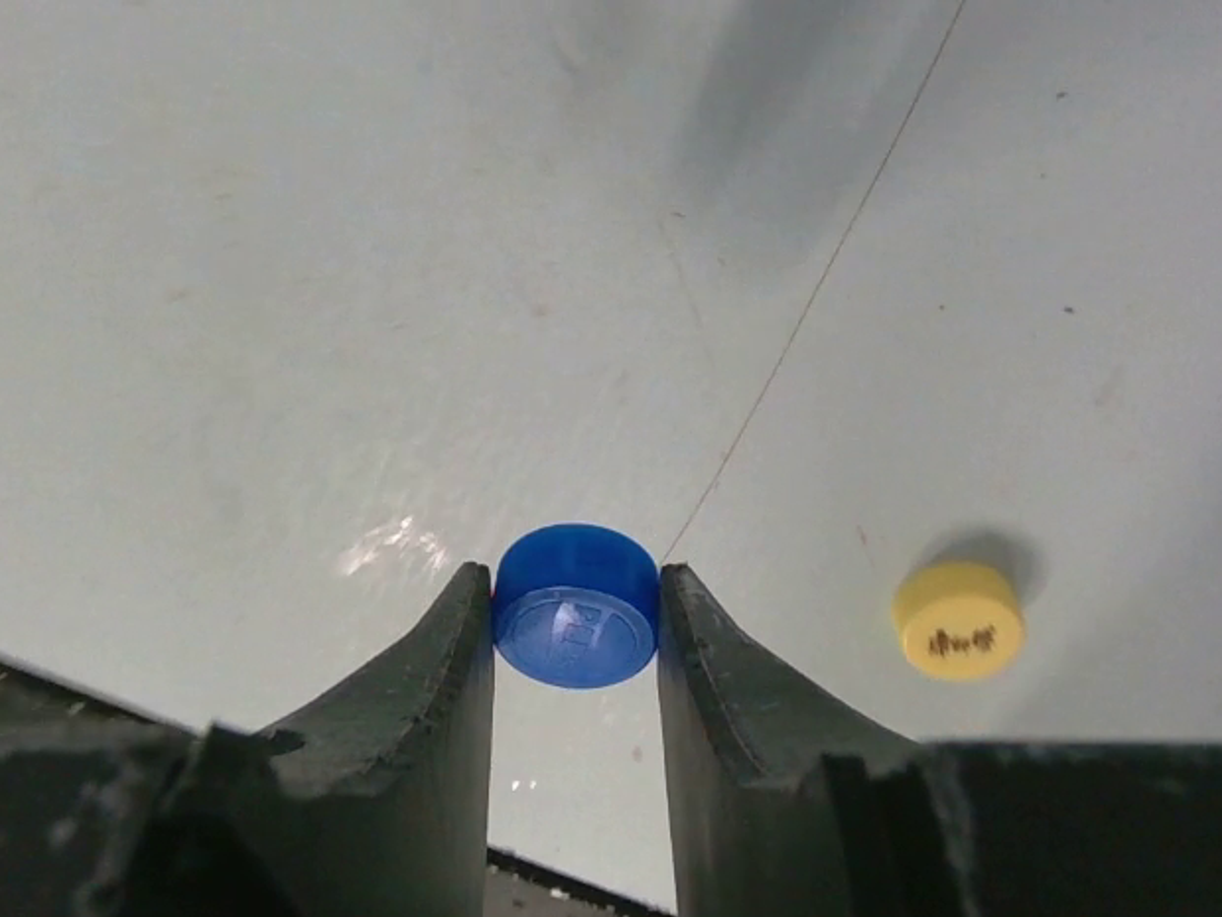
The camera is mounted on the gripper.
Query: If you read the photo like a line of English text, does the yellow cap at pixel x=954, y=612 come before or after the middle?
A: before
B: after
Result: B
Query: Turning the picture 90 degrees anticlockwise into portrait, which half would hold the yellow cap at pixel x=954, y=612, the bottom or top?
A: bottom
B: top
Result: B
